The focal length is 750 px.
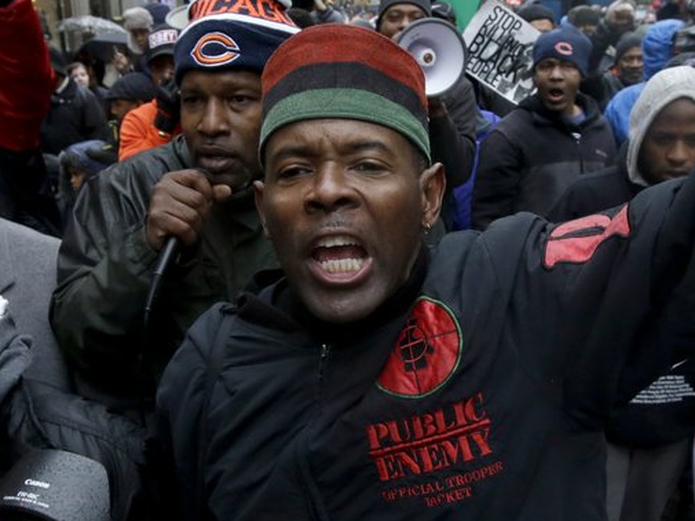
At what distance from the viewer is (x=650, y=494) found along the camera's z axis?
303cm

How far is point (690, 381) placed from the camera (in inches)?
111

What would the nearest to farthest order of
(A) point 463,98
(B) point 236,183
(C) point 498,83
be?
(B) point 236,183 < (A) point 463,98 < (C) point 498,83

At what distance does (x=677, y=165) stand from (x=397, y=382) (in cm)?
210

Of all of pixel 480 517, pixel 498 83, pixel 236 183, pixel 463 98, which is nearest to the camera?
pixel 480 517

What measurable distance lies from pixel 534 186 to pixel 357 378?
313 cm

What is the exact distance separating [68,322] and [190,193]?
50 cm

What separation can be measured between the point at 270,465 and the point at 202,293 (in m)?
0.72

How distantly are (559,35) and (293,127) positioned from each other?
368 centimetres

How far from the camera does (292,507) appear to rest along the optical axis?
1369 millimetres

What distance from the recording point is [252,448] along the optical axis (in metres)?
1.41

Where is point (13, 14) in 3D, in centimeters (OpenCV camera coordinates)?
(-117, -87, 254)

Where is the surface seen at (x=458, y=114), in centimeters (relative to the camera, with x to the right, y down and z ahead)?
(63, -83, 432)

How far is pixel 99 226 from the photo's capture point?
2.11 m

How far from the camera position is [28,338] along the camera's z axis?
172 centimetres

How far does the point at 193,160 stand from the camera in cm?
215

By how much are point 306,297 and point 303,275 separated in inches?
1.7

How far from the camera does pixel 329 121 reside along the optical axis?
1403 mm

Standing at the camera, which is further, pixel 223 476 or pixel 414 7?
pixel 414 7

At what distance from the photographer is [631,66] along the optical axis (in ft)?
26.1

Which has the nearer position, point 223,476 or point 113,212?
point 223,476

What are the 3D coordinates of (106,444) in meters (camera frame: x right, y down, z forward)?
(-0.50, 0.38, 1.52)

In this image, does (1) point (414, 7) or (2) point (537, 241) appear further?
(1) point (414, 7)
